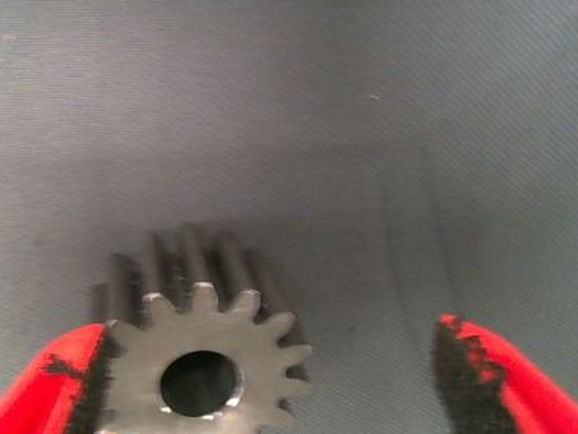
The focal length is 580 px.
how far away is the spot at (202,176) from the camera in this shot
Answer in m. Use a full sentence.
The range from the camera to the spot at (202,176) is 0.117m.
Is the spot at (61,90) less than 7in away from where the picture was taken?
yes
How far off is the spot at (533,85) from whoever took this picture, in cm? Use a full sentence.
The spot at (533,85) has a depth from the camera of 13.1cm.
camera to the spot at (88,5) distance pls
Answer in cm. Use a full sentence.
The spot at (88,5) has a depth from the camera of 9.6cm.
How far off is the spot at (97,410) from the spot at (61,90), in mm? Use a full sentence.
The 3D distance between the spot at (61,90) and the spot at (97,410) comes to 55mm.
